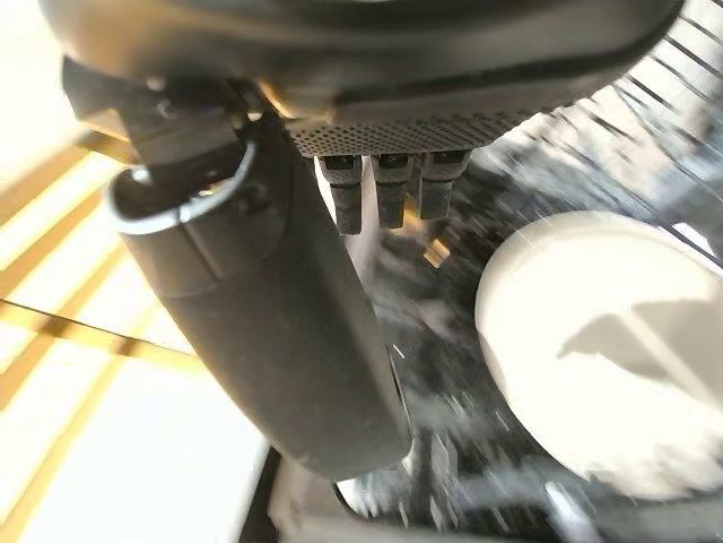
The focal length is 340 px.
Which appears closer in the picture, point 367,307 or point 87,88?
point 87,88

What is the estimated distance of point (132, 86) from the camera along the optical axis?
45mm

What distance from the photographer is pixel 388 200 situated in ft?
0.54

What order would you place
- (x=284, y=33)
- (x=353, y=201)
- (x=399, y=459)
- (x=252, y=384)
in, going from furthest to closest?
(x=353, y=201)
(x=399, y=459)
(x=252, y=384)
(x=284, y=33)

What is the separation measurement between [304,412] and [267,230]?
0.04m

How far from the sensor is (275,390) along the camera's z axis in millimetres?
67

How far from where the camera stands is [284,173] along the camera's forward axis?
5.1cm

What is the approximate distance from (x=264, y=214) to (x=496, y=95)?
0.04 metres

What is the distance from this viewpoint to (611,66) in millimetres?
48

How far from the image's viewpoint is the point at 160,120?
0.153 ft

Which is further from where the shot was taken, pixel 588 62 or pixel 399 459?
pixel 399 459

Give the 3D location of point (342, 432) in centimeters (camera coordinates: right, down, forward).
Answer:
(-0.4, 3.5, 7.8)

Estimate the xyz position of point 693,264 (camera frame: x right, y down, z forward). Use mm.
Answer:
(266, -14, 273)

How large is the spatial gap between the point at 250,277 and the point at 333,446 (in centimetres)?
4.9

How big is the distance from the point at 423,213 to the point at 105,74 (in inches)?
5.49

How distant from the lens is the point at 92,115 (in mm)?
46

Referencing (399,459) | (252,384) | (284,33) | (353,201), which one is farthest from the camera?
(353,201)

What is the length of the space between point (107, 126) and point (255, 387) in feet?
0.16

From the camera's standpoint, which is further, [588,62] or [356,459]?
[356,459]

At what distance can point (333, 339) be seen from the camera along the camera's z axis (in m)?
0.07

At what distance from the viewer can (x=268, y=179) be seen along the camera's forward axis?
49mm

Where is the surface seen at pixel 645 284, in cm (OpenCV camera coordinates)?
(23.7, 0.2, 28.5)
